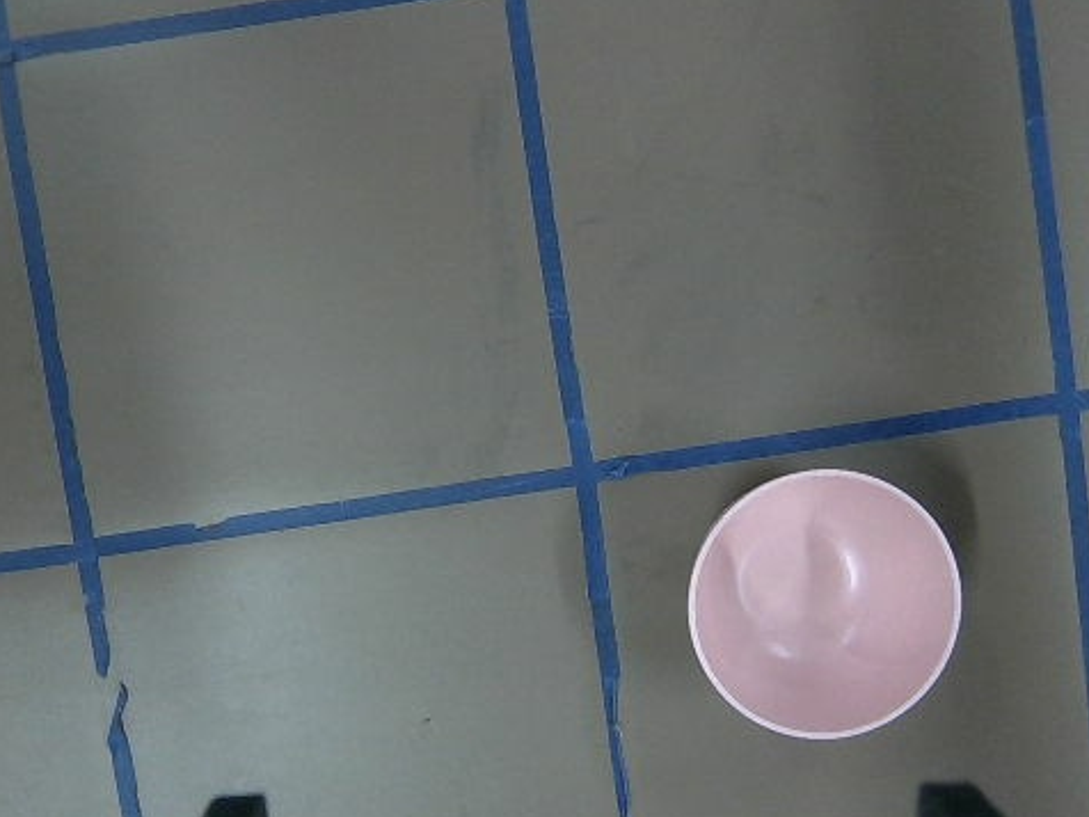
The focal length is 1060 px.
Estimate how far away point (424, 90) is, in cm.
49.6
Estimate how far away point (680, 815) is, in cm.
52.2
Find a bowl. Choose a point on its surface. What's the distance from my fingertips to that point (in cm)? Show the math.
Where the fingertips would meet: at (587, 814), depth ~ 16.0 cm
Bowl: at (827, 577), depth ~ 51.4 cm
Forward = object depth - fingertip depth = 51.4 - 16.0 = 35.4 cm
Right of the fingertips ~ 14.3 cm
Down from the fingertips ~ 1.3 cm
Straight-line distance = sqrt(forward**2 + right**2 + down**2) = sqrt(35.4**2 + 14.3**2 + 1.3**2) = 38.2 cm
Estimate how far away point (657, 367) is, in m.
0.51
